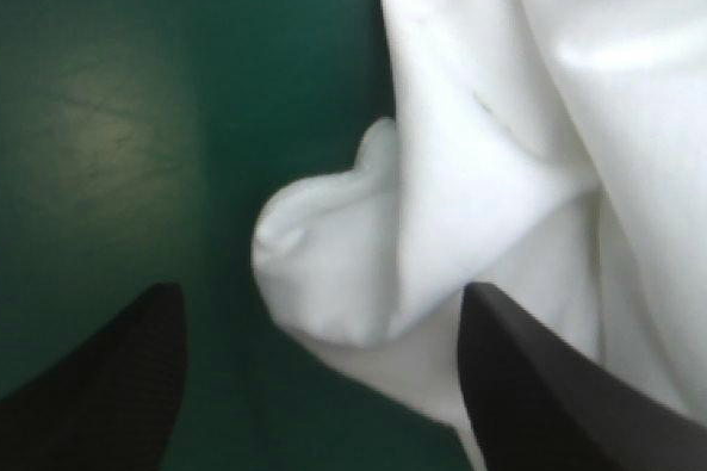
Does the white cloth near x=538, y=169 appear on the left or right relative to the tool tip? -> Right
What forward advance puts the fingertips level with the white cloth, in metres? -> 0.012 m
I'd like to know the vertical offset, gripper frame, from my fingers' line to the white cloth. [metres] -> Up by 0.029 m
